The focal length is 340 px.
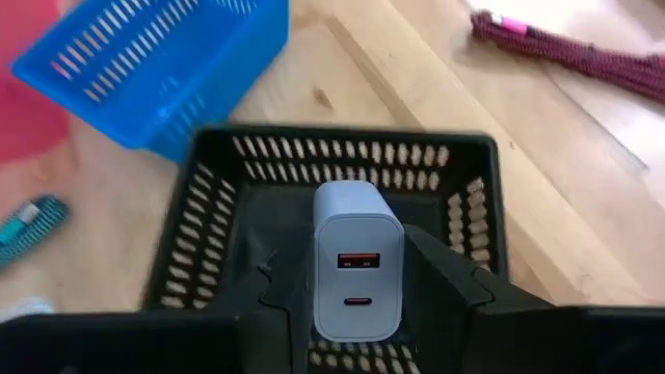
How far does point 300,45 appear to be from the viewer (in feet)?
0.87

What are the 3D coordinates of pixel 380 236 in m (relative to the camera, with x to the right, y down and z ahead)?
(0.014, 0.015, 0.097)

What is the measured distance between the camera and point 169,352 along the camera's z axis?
0.03 m

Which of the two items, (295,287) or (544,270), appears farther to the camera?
(544,270)

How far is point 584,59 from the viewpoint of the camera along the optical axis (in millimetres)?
228

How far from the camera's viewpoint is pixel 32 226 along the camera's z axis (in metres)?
0.21

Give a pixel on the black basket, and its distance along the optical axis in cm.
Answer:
(208, 217), 17.7 cm

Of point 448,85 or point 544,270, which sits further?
point 448,85

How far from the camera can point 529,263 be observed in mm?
189

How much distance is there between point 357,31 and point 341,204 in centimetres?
20.4

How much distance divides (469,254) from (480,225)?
17mm

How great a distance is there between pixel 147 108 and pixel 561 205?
0.29 metres

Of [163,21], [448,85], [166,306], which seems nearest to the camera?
[166,306]

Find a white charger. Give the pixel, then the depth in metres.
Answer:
(356,259), 0.097 metres

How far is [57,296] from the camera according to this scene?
0.20 m

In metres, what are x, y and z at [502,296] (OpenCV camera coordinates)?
(0.032, 0.021, 0.064)

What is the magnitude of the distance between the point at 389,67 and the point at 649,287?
203 mm

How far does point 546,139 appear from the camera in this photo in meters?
0.22

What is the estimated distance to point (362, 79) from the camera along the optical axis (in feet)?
0.81
